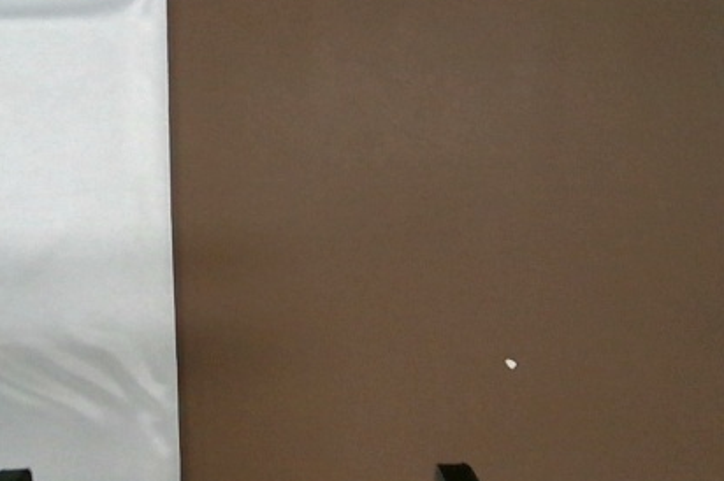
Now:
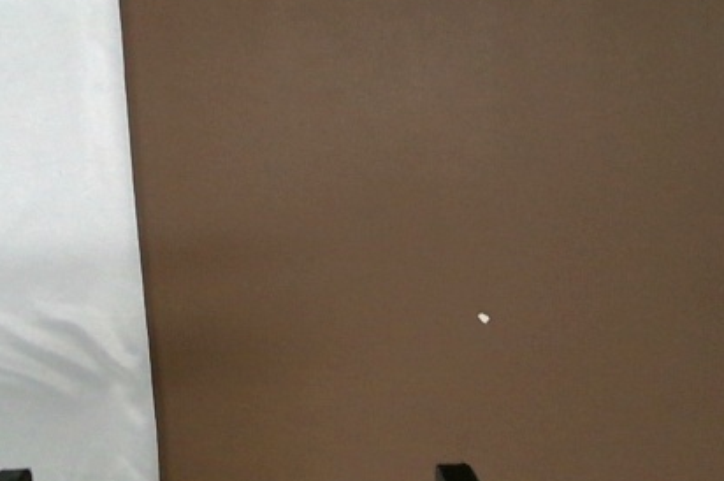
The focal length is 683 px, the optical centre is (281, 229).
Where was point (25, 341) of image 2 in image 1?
[54, 364]
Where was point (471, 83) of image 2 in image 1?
[508, 131]
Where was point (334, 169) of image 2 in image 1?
[370, 209]
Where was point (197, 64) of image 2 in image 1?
[240, 99]
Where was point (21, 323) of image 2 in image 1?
[52, 346]
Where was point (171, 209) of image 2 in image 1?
[207, 241]
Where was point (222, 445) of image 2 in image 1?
[244, 476]
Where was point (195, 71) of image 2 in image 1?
[238, 106]
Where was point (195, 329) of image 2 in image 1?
[224, 360]
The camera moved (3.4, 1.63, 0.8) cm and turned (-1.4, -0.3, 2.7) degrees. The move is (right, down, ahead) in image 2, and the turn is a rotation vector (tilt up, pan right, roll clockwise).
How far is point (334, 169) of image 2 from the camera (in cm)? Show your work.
Match in image 1: (370, 209)
Lens distortion: small
Without the rotation = (370, 209) rotated by (1.4, 0.3, -2.7) degrees = (372, 188)
Disparity in x = 372 - 334 = 38 px
Pixels from centre = 372 - 281 = 91 px
Depth = (focal length * move right - pixels from centre * move ahead) / disparity = (683 * 3.4 - 91 * 0.8) / 38 = (2322.2 - 72.8) / 38 = 2249.4 / 38 = 59.2 cm
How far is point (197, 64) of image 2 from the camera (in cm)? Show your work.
Match in image 1: (240, 99)
Lens distortion: small
Without the rotation = (240, 99) rotated by (1.4, 0.3, -2.7) degrees = (237, 84)
Disparity in x = 237 - 197 = 40 px
Pixels from centre = 237 - 281 = -44 px
Depth = (focal length * move right - pixels from centre * move ahead) / disparity = (683 * 3.4 - (-44) * 0.8) / 40 = (2322.2 - (-35.2)) / 40 = 2357.4 / 40 = 58.9 cm
